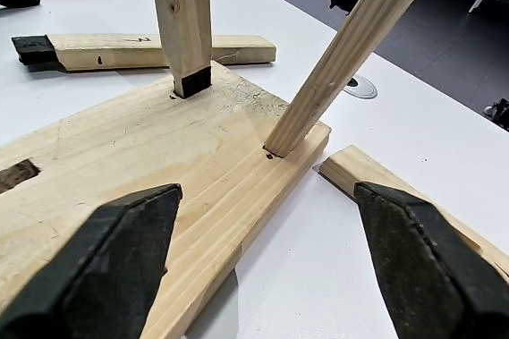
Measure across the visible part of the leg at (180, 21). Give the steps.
Actual size ~ 3.6 cm
Opposite edges: (158, 22), (210, 20)
Apparent size = sqrt((210 - 158)**2 + (22 - 20)**2) = 52 px
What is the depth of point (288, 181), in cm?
17.9
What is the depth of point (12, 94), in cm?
21.1
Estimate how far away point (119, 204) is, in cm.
7.3
